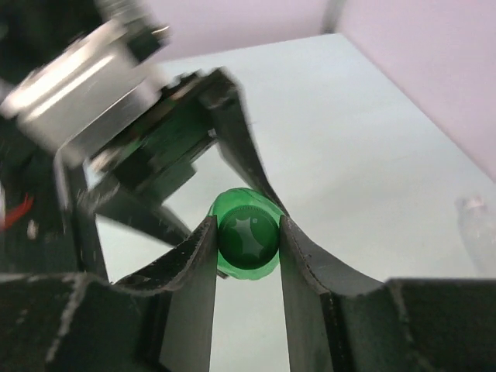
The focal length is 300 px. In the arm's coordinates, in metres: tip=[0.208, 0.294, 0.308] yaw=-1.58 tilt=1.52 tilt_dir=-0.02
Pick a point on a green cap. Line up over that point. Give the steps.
Green cap: at (248, 236)
Going straight down, the gripper lands at: (232, 335)
Offset right in the picture ~ -0.001 m
Offset up in the picture ~ -0.013 m, after correcting for the viewing angle (in raw pixels, the point is above the landing spot)
Picture right, in the arm's axes = (cos(yaw), sin(yaw)) = (cos(-1.58), sin(-1.58)) = (-0.009, -1.000)
Picture up, in the arm's axes = (-sin(yaw), cos(yaw)) = (1.000, -0.009)
Move = offset right * picture right + offset up * picture up = -0.001 * (-0.009, -1.000) + (-0.013) * (1.000, -0.009) = (-0.013, 0.001) m
New position = tip + move = (0.208, 0.294) + (-0.013, 0.001) = (0.195, 0.295) m
Distance to move = sqrt((-0.013)**2 + 0.001**2) = 0.013 m
Lined up already (within 0.02 m)? 0.013 < 0.02, so yes
